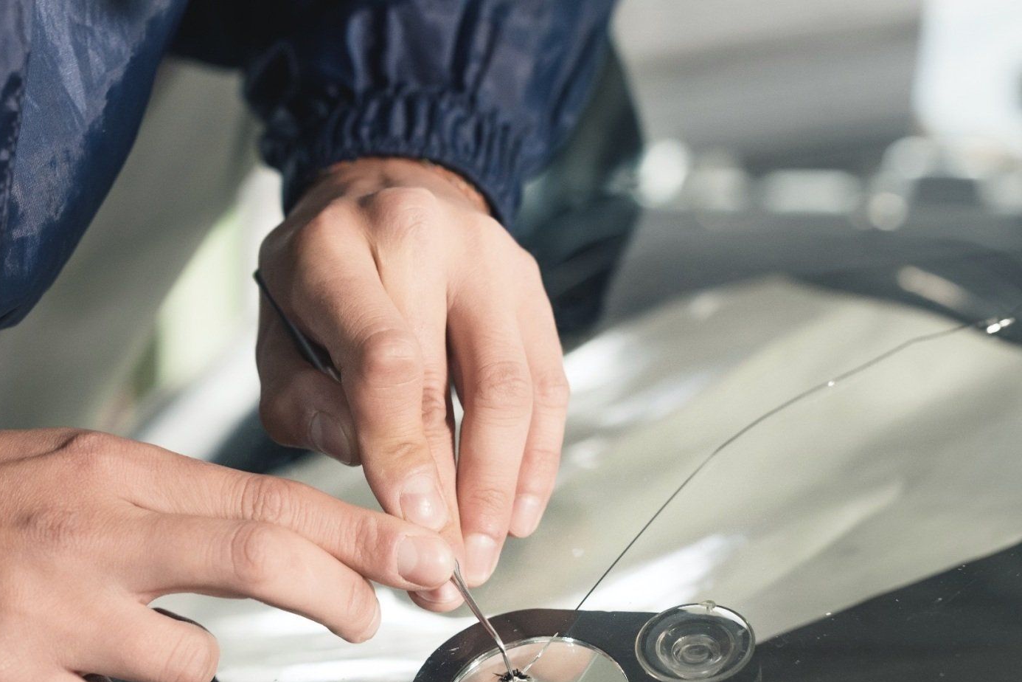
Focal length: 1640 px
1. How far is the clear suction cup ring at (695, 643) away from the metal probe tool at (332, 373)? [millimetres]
Somewhere around 147 millimetres.
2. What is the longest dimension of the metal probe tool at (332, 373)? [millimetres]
It's about 157 millimetres long.
